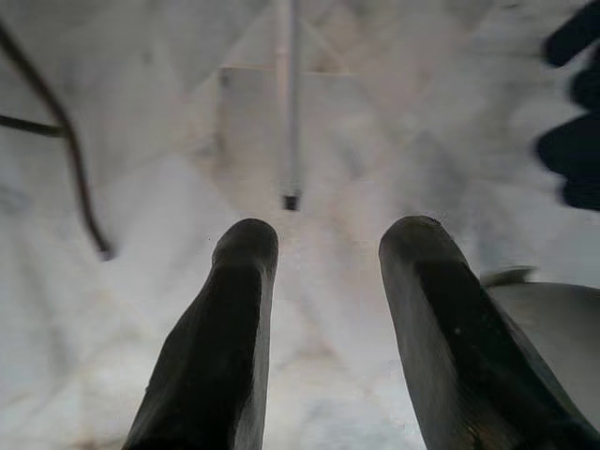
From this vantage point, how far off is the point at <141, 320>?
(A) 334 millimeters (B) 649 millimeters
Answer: B
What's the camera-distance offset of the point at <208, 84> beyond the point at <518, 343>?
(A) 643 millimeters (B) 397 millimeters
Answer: A
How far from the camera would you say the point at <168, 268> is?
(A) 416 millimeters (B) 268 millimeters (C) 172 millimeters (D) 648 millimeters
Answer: D
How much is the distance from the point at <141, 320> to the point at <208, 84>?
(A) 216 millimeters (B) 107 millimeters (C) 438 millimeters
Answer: C
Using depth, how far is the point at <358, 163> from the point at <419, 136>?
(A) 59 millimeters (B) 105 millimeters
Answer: B
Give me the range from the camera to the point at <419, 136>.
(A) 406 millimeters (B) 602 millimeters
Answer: B
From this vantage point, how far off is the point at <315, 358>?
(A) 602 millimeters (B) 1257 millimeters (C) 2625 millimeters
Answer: A
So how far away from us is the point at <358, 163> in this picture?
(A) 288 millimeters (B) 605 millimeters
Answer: B
